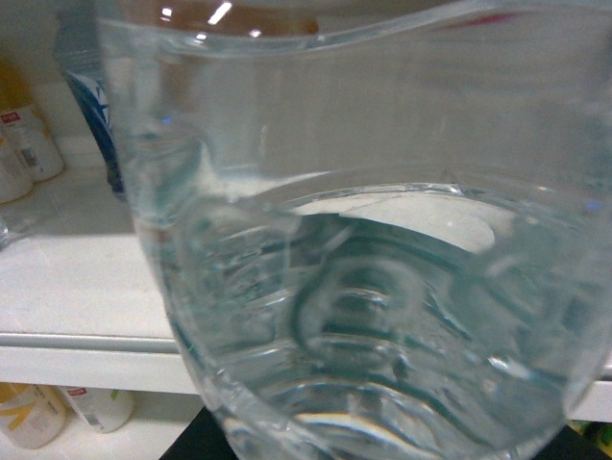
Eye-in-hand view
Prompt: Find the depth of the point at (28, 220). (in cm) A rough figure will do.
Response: About 46 cm.

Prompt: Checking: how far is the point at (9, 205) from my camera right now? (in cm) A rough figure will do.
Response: About 50 cm.

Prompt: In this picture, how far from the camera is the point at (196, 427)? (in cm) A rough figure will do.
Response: About 8 cm.

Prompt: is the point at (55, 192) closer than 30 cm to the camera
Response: No.

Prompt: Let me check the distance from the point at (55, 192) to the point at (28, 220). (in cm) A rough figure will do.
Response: About 8 cm.

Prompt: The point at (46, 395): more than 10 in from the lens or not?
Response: Yes.

